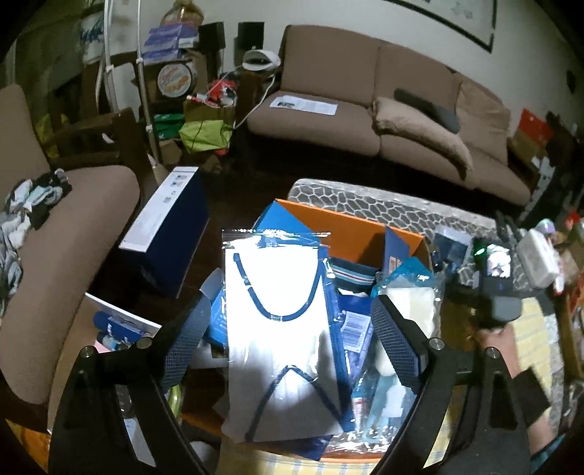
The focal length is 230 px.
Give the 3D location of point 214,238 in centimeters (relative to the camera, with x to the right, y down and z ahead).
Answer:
(-31.1, 1.2, 89.8)

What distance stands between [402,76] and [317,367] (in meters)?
1.609

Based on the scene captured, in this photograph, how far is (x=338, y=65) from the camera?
108.9cm

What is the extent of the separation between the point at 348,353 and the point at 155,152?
111.0 centimetres

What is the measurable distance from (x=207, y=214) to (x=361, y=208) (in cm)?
69.0

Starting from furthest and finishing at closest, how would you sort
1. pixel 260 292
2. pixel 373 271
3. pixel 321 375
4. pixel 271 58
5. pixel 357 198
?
pixel 271 58 > pixel 357 198 > pixel 373 271 > pixel 260 292 > pixel 321 375

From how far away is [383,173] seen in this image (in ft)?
3.224

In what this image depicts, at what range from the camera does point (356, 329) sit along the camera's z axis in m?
0.175

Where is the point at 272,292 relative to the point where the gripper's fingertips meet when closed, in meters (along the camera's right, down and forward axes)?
(-0.014, 0.012, 0.052)

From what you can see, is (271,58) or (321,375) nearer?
(321,375)

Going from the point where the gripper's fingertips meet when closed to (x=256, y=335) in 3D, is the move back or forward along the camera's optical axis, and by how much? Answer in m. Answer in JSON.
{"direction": "forward", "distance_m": 0.033}

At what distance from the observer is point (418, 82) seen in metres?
1.052

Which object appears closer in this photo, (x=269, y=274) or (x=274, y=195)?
(x=269, y=274)

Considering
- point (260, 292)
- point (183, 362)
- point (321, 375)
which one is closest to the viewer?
point (183, 362)

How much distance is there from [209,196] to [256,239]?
3.197 ft

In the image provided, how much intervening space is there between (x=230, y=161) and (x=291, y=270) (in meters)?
1.094

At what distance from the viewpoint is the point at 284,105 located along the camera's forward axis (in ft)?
3.042

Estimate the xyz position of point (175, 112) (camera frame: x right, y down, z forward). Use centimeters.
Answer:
(-70.9, -76.3, 111.9)

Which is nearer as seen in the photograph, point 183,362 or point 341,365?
point 183,362

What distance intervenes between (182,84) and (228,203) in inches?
32.35

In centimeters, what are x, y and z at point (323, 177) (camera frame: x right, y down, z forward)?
(16.4, -28.5, 106.1)

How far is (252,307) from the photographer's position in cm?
17.3

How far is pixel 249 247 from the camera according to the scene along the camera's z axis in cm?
19.8

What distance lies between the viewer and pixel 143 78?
617 mm

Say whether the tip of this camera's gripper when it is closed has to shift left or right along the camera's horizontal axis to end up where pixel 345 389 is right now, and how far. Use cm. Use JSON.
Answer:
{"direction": "right", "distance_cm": 4.4}

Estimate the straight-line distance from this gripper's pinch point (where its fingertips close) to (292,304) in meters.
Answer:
0.055

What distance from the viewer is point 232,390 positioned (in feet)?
0.459
